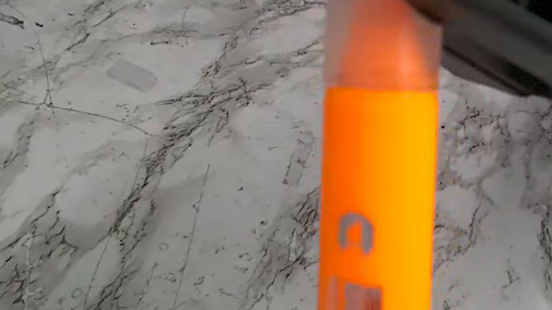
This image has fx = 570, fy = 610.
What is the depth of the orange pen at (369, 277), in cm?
7.5
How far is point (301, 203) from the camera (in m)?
0.409
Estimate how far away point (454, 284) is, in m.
0.377
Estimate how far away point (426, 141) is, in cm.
7.3
